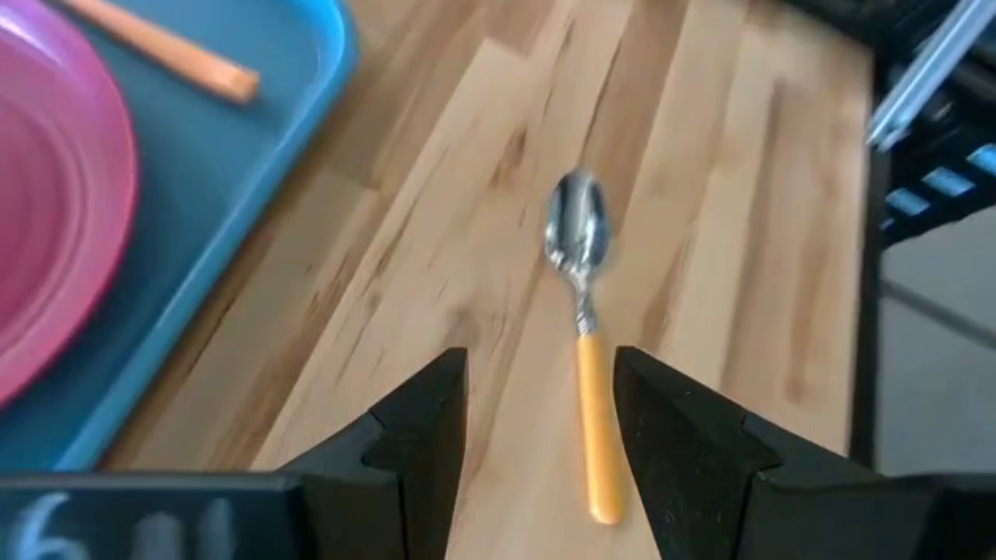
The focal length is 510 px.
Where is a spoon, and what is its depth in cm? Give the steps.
Position in the image: (576, 234)
Endpoints: (572, 172), (595, 518)
Span in the image = √((595 − 572)² + (518 − 172)²) = 347 px
Physical span ≈ 19.1 cm
Depth = focal length × physical span ÷ span in the image = 510 × 19.1 ÷ 347 = 28.1 cm
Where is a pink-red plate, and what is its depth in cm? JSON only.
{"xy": [67, 142], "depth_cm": 23.5}
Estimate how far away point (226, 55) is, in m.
0.285
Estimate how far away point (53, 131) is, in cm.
23.7
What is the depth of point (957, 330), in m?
1.585
